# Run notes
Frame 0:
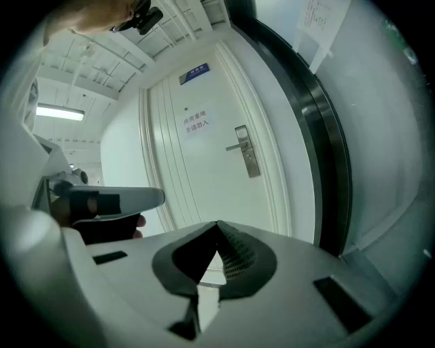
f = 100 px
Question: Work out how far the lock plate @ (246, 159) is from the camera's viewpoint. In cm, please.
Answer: about 61.3 cm

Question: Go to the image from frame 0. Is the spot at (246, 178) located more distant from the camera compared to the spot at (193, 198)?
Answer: no

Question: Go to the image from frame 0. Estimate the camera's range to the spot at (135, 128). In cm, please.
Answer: about 90.3 cm

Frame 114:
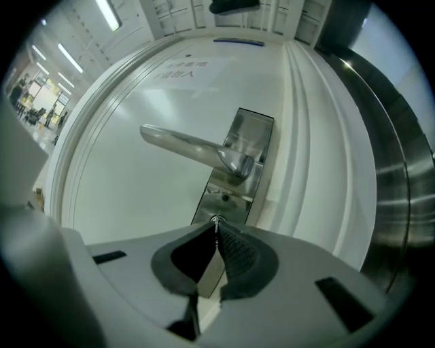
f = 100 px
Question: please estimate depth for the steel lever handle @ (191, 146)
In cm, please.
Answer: about 9.3 cm

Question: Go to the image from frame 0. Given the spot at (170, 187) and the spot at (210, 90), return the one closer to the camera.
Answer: the spot at (210, 90)

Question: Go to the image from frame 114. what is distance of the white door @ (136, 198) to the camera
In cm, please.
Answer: about 14.9 cm

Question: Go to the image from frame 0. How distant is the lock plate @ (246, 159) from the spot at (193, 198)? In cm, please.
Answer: about 47.8 cm

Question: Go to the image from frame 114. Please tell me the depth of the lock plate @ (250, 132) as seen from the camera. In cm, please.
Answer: about 15.7 cm

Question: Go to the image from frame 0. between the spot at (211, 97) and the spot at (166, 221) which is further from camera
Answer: the spot at (166, 221)

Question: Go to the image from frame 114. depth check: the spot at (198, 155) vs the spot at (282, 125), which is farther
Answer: the spot at (282, 125)

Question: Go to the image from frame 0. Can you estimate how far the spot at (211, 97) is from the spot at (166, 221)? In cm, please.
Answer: about 112.7 cm

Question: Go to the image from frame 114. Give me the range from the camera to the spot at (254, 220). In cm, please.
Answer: about 12.0 cm

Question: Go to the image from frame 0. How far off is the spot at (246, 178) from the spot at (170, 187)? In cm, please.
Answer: about 61.4 cm

